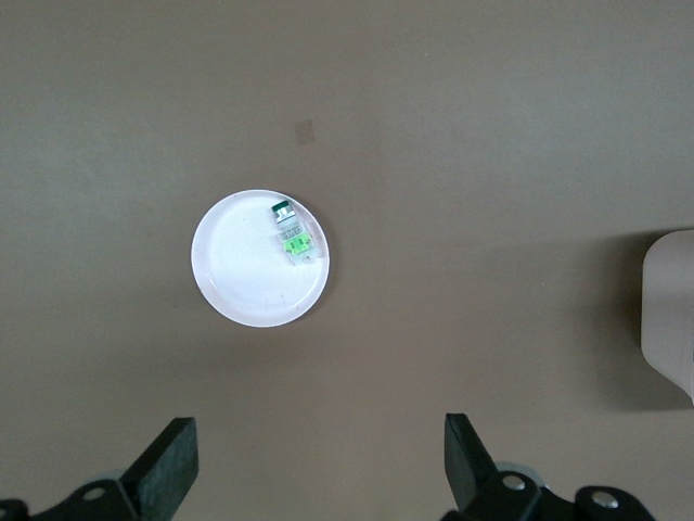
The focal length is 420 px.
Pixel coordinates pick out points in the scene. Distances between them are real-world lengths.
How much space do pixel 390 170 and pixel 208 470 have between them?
512 millimetres

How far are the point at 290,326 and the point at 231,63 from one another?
35.5 centimetres

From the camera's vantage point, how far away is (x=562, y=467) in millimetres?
610

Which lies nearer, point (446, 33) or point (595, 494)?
point (595, 494)

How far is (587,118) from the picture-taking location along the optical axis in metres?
0.536

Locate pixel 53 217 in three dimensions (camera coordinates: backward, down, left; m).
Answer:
(-0.574, -0.066, 0.409)

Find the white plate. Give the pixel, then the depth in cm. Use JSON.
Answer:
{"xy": [233, 283], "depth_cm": 58.0}

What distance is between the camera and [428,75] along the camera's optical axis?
533mm

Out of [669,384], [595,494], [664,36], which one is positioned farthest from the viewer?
[669,384]

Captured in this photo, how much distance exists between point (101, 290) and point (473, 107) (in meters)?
0.564

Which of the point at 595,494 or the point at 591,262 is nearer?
the point at 595,494

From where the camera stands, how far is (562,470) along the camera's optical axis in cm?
61.1

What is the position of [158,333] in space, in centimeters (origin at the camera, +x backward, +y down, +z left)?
(-59.6, 9.7, 27.3)

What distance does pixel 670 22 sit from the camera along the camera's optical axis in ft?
1.694

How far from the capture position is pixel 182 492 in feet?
0.449

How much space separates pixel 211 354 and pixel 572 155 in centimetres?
55.8

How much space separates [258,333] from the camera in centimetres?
59.2

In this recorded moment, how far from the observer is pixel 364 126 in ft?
1.788
